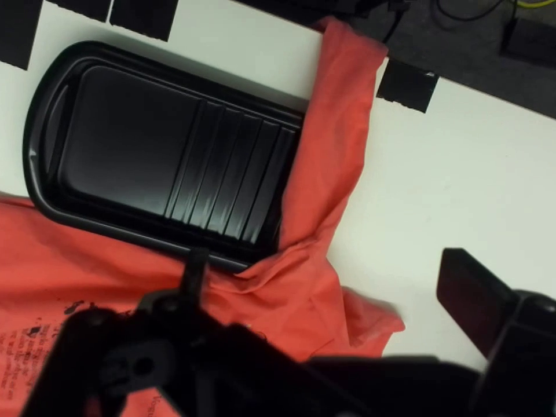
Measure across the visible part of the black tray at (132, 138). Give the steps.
Real size ≈ 15.3 cm
Opposite edges: (134, 243), (182, 71)
Size in the image = √((182 − 134)² + (243 − 71)²) = 179 px
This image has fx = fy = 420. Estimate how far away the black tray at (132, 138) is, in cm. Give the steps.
Distance from the camera = focal length × real size / size in the image = 420 × 15.3 / 179 = 35.9 cm
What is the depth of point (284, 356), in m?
0.09
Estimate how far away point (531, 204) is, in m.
0.42
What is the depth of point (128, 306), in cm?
39.2
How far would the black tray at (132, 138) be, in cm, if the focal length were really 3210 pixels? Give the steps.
Distance from the camera = focal length × real size / size in the image = 3210 × 15.3 / 179 = 274.4 cm
